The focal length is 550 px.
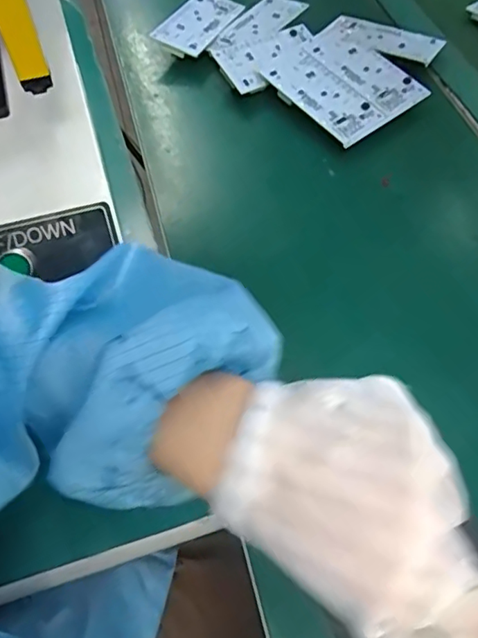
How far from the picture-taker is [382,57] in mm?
526

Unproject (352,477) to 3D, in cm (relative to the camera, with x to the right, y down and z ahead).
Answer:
(4.0, 5.5, 19.3)

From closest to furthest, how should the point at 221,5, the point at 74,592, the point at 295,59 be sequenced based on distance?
the point at 74,592 < the point at 295,59 < the point at 221,5

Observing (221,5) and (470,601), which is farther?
(221,5)

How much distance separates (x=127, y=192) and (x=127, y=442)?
428mm

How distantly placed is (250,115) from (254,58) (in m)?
0.06

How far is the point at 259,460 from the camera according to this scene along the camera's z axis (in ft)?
0.65

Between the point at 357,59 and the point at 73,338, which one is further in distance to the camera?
the point at 357,59

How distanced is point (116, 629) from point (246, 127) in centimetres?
44.3

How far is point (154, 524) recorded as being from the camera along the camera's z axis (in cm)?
38.7

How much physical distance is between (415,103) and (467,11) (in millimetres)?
185

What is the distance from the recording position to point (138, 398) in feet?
0.66

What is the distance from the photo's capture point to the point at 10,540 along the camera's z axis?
365 millimetres

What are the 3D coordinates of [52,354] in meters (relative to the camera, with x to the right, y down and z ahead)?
(-0.084, 0.016, 0.246)

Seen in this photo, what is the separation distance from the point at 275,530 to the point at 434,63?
49.7 cm

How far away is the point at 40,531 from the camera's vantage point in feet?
1.22

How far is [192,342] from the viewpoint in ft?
0.69

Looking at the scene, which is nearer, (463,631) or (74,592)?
(463,631)

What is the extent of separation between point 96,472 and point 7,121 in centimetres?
38.0

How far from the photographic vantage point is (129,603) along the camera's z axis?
17.77 inches

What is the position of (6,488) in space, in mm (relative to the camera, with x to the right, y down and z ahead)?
(-127, 93, 300)

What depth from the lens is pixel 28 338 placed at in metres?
0.24

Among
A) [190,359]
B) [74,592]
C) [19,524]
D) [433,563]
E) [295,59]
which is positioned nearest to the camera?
[433,563]
